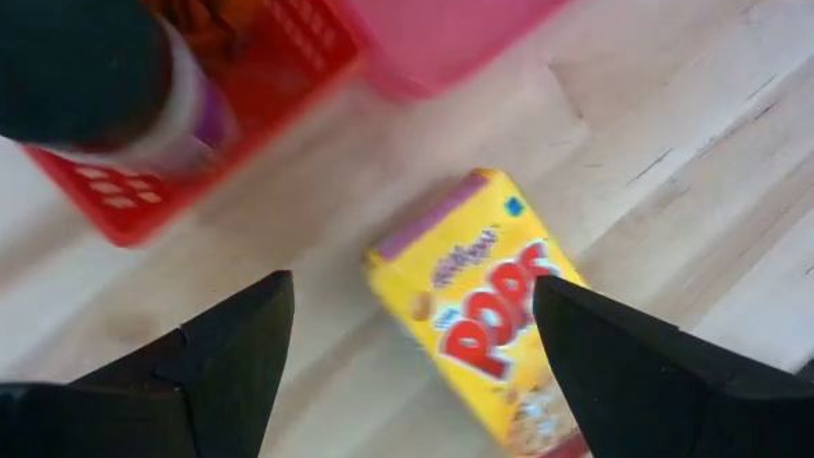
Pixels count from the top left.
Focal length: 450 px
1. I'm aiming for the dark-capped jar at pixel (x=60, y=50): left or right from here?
Left.
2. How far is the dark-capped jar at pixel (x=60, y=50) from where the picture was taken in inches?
Approx. 3.7 inches.
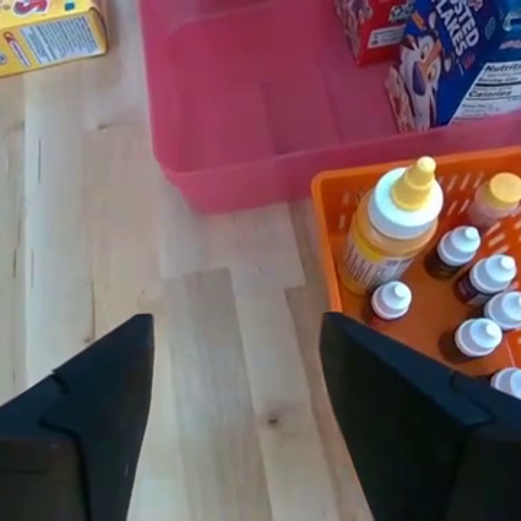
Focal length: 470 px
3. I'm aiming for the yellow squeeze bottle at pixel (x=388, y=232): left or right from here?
Right.
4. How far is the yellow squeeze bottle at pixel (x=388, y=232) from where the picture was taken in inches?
Approx. 7.7 inches.
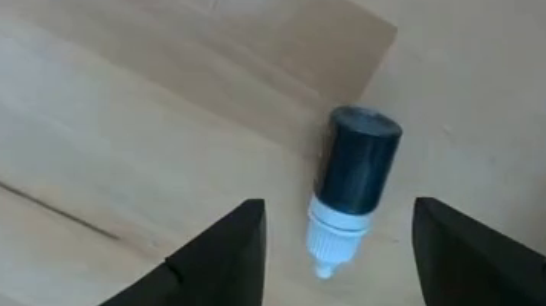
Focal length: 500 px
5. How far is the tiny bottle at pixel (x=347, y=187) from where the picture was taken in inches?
Approx. 5.0 inches.
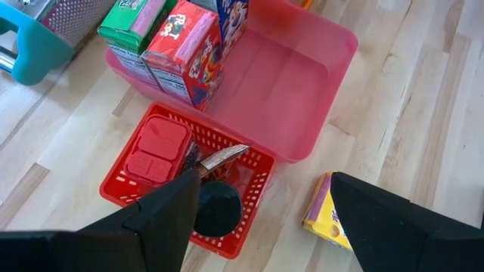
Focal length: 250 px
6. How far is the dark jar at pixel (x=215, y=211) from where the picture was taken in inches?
Approx. 7.4 inches.
